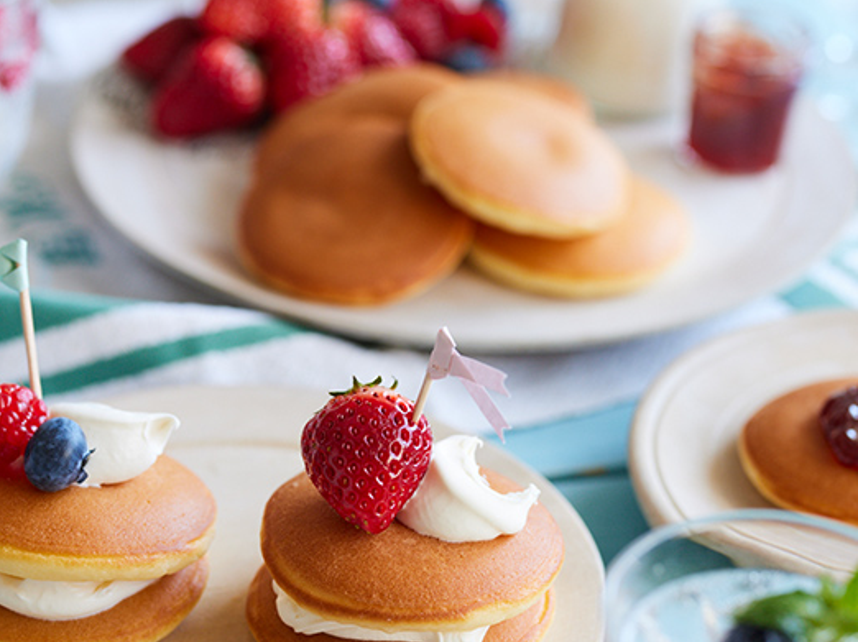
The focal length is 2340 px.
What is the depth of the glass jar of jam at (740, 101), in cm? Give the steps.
Endpoints: (746, 13), (746, 172)
True span ≈ 5.4 cm
Apparent span = 172 − 13 = 159 px
Distance = focal length × true span / apparent span = 2340 × 5.4 / 159 = 79.5 cm
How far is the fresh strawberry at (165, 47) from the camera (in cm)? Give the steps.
Endpoints: (191, 16), (138, 78)
True span ≈ 3.0 cm
Apparent span = √((191 − 138)² + (78 − 16)²) = 82 px
Distance = focal length × true span / apparent span = 2340 × 3.0 / 82 = 85.6 cm
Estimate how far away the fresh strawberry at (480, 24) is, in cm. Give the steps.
Endpoints: (447, 27), (506, 27)
True span ≈ 2.3 cm
Apparent span = 506 − 447 = 59 px
Distance = focal length × true span / apparent span = 2340 × 2.3 / 59 = 91.2 cm
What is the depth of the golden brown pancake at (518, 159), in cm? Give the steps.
Endpoints: (410, 123), (628, 196)
True span ≈ 7.1 cm
Apparent span = √((628 − 410)² + (196 − 123)²) = 230 px
Distance = focal length × true span / apparent span = 2340 × 7.1 / 230 = 72.2 cm
